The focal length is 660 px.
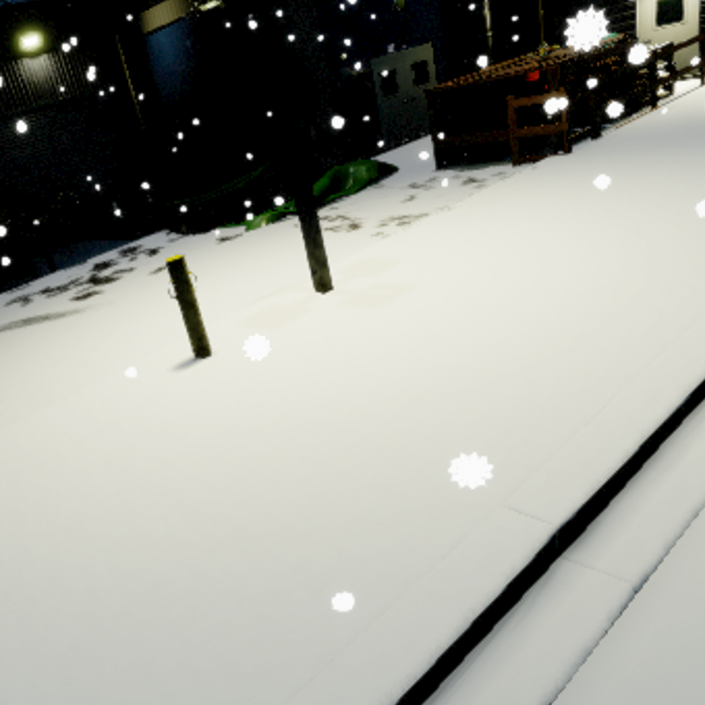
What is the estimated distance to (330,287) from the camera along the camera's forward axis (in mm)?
8744

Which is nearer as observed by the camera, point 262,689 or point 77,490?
point 262,689

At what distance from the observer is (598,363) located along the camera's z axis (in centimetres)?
558

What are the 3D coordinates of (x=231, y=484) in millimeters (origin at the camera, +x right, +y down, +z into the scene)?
(-920, 987, 4827)

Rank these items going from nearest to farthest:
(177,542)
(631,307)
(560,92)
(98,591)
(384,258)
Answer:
1. (98,591)
2. (177,542)
3. (631,307)
4. (384,258)
5. (560,92)

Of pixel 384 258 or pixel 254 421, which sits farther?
pixel 384 258

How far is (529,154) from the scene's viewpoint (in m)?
15.0

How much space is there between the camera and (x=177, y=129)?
75.5ft

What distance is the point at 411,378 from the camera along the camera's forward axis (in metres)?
5.94

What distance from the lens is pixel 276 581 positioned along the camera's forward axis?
379cm

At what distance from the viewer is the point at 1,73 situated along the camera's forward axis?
18.9 m

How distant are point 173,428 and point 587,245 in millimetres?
5300

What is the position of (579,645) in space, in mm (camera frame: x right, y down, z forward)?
(1065, 1426, 3379)

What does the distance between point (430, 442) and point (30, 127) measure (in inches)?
790

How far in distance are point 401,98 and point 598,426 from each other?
18.5 metres

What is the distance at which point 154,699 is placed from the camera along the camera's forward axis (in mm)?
3111

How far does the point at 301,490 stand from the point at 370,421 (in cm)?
96

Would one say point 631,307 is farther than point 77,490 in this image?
Yes

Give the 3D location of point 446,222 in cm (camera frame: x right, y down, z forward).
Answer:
(136, -197, 1070)

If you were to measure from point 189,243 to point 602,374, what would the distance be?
10.9m

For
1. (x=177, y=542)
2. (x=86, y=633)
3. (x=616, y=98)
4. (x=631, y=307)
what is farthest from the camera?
(x=616, y=98)

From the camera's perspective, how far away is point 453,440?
492cm

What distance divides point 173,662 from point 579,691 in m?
1.98
